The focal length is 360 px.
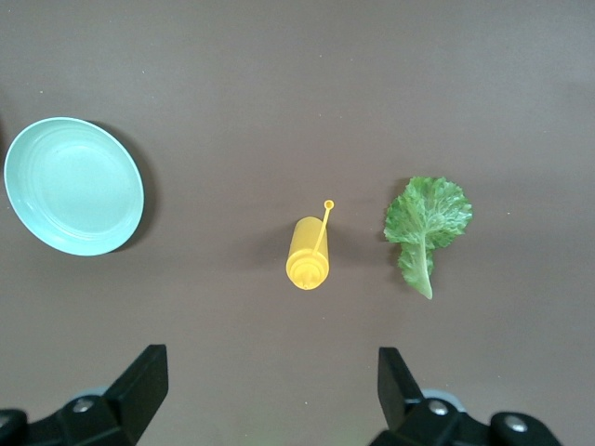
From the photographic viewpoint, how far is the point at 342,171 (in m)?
0.51

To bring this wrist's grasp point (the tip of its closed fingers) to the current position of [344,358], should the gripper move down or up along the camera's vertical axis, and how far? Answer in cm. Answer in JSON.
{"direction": "down", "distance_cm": 16.3}

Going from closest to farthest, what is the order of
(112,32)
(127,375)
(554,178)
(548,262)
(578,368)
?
(127,375) < (112,32) < (554,178) < (548,262) < (578,368)

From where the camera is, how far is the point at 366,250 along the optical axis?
54.1cm

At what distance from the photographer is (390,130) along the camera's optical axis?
1.608 feet

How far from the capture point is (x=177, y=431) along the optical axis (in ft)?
2.16

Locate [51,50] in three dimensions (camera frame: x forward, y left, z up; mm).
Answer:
(479, 333, 234)

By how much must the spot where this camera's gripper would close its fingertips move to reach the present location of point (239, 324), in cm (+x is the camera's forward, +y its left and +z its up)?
(42.3, 8.8, -10.4)

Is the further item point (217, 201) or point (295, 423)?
point (295, 423)

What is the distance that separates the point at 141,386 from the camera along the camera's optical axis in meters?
0.12

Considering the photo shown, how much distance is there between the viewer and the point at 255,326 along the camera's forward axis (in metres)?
0.59

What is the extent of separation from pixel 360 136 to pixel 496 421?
0.43m

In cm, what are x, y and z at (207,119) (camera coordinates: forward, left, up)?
(49.5, 12.7, 14.5)

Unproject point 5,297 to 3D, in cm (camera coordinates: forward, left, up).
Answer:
(59.1, 48.9, -12.2)

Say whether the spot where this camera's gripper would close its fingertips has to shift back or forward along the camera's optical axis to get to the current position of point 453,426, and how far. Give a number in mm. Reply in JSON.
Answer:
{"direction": "back", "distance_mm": 67}

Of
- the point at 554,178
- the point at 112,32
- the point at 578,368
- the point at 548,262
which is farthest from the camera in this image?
the point at 578,368

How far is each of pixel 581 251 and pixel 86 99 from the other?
0.74m

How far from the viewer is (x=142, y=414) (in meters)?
0.13

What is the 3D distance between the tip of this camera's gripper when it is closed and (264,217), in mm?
377

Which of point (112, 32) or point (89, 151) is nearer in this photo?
point (112, 32)

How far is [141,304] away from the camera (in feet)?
1.92

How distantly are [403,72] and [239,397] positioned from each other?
582 millimetres

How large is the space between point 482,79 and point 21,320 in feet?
2.63

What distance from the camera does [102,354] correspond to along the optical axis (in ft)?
2.02

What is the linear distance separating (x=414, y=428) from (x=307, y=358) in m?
0.53

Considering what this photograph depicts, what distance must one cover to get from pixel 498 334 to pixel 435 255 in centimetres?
17.5

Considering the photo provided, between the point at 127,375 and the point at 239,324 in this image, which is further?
the point at 239,324
